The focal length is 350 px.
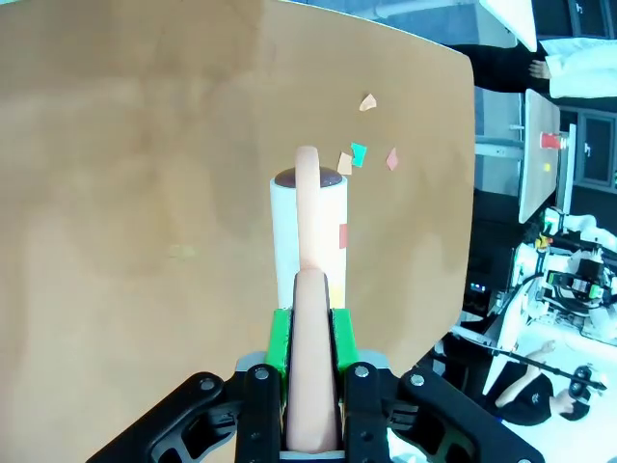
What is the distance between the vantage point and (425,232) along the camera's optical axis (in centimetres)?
55.1

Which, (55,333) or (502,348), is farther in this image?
(502,348)

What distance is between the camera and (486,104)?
276.8 cm

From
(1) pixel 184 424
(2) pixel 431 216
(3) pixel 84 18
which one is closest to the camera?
(1) pixel 184 424

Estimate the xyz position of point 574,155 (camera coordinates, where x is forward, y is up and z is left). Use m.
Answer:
(3.121, 0.932, -3.063)

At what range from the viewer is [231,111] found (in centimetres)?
27.7

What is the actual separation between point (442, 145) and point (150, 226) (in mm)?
475

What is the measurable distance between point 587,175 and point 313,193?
4.521 metres

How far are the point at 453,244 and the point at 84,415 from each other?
64.6 cm

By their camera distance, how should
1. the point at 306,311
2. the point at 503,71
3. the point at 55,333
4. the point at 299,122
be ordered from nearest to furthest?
the point at 306,311
the point at 55,333
the point at 299,122
the point at 503,71

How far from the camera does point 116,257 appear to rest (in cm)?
23.5

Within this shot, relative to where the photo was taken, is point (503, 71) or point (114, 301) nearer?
point (114, 301)

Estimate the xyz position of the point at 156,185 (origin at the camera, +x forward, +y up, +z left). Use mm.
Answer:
(247, 39, 114)

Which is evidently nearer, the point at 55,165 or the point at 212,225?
the point at 55,165

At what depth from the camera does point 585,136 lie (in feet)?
10.060

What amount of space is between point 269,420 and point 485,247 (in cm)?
165.7

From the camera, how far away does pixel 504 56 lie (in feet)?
4.742

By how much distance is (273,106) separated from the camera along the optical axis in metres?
0.303

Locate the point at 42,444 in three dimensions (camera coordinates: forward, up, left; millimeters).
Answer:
(198, -178, 227)

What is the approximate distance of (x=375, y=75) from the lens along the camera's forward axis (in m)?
0.391

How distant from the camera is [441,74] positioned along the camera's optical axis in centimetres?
50.5

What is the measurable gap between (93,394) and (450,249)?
61.8 cm

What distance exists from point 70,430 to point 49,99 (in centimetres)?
26.2
